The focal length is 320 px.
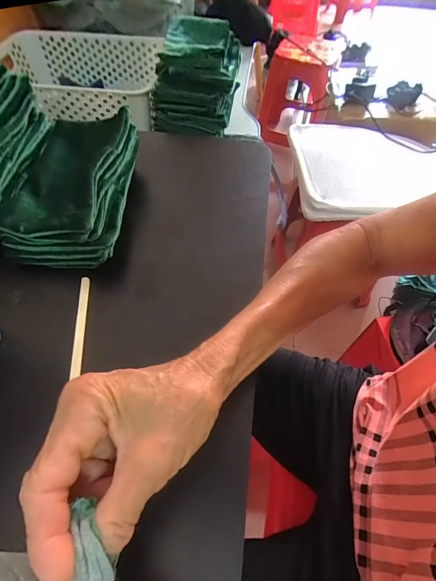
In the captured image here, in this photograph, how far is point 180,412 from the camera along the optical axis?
0.17 m

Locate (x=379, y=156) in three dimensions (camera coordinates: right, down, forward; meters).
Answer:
(0.580, -0.480, 1.163)

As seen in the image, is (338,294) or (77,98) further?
(77,98)

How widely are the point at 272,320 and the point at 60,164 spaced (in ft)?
0.94

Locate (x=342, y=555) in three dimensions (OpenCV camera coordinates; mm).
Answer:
(125, 266, 325)

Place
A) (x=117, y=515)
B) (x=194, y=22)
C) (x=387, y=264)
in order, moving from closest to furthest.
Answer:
1. (x=117, y=515)
2. (x=387, y=264)
3. (x=194, y=22)

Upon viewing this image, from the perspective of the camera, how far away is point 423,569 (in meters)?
0.23

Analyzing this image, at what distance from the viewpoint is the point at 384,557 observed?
274 mm

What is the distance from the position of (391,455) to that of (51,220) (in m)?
0.38

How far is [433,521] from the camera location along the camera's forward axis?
0.820 feet

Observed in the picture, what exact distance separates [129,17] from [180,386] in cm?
79.2

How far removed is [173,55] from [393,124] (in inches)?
33.27

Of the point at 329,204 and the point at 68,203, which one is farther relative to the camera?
the point at 329,204

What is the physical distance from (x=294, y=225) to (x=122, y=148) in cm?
112.3

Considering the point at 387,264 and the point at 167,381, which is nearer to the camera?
the point at 167,381

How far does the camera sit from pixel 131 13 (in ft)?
2.13

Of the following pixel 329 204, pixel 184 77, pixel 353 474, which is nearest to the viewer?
pixel 353 474

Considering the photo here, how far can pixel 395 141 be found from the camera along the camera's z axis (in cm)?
107.7

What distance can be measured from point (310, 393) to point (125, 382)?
12.92 inches

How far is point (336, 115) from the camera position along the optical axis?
1.03m

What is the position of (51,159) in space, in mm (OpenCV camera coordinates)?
(-182, -143, 354)

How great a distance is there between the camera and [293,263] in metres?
0.28

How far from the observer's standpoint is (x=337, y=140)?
3.463ft
